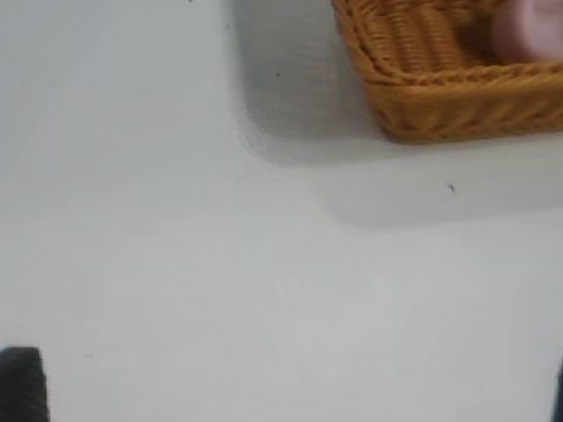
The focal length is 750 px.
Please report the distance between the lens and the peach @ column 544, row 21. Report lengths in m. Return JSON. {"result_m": 0.445}
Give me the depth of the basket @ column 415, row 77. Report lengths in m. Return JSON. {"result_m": 0.366}
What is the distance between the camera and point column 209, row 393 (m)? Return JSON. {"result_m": 0.348}
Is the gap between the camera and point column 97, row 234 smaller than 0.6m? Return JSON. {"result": true}
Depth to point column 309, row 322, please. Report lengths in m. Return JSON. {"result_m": 0.369}
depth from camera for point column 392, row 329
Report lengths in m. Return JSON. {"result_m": 0.366}
